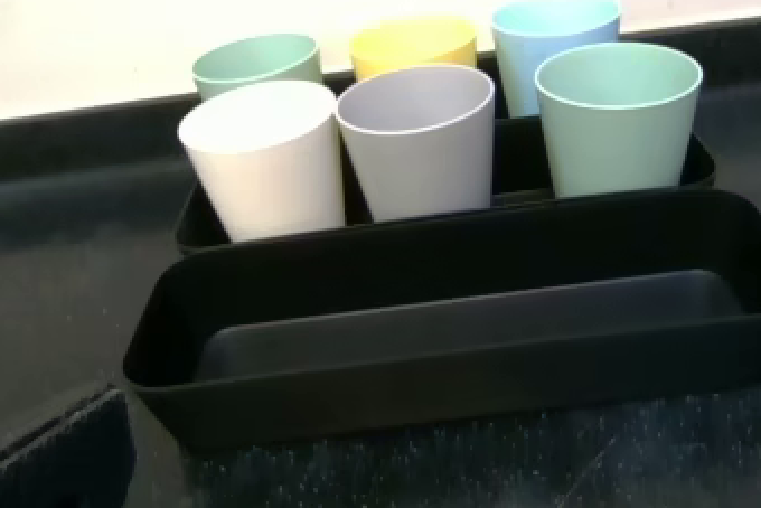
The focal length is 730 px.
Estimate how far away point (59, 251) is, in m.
0.435
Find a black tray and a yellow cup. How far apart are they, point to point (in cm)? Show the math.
Black tray: pixel (589, 298), depth ≈ 33.8 cm
Yellow cup: pixel (399, 39), depth ≈ 43.7 cm
Difference in the image plane ≈ 17.3 cm
Depth difference = 43.7 - 33.8 = 9.9 cm
Total distance = √(difference in the image plane² + depth difference²) = √(17.3² + 9.9²) = 19.9 cm
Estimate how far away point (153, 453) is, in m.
0.291
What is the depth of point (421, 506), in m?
0.255
